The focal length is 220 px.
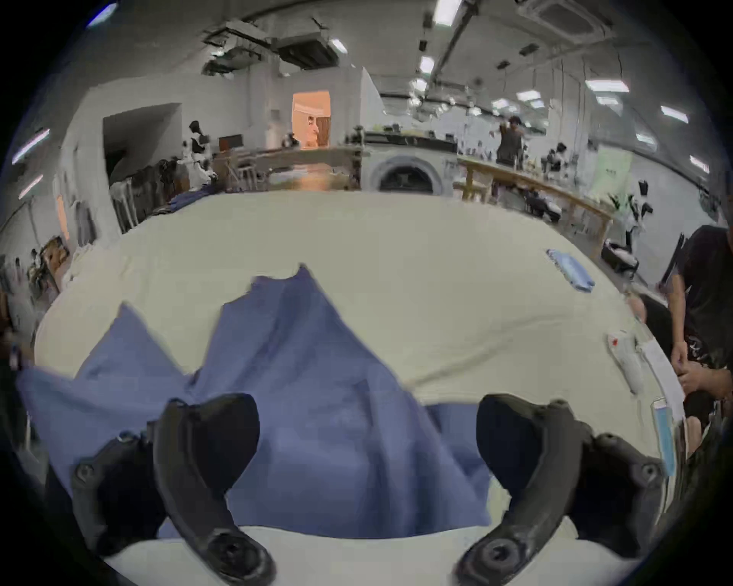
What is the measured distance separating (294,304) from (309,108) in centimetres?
672.1

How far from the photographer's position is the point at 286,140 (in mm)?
2705

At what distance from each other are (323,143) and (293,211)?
6.039 metres

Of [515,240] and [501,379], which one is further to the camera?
[515,240]

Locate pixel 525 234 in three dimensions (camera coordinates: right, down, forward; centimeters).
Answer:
(51.3, -19.0, 56.4)

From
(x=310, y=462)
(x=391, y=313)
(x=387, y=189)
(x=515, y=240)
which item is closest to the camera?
(x=310, y=462)

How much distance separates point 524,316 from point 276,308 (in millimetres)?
350

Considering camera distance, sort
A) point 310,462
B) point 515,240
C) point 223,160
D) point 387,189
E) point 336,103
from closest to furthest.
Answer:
point 310,462
point 515,240
point 387,189
point 223,160
point 336,103

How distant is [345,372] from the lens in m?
0.192

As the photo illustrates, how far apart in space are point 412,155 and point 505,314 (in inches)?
46.50

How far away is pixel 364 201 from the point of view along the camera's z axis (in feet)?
2.258

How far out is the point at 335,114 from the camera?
4472 millimetres

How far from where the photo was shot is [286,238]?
0.441 meters

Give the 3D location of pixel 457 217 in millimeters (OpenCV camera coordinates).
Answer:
(280, -234, 606)

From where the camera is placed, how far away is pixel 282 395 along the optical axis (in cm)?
17.0

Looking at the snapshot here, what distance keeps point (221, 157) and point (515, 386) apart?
17.129ft

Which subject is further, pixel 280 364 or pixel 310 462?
pixel 280 364

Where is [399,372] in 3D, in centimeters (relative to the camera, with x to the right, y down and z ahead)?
(3.3, 7.9, 20.6)

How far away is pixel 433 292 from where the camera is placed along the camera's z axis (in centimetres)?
30.8

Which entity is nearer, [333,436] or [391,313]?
[333,436]

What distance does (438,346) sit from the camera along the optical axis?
0.231 m

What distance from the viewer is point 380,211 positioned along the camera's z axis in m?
0.604

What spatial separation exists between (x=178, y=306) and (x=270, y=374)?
8.95 inches
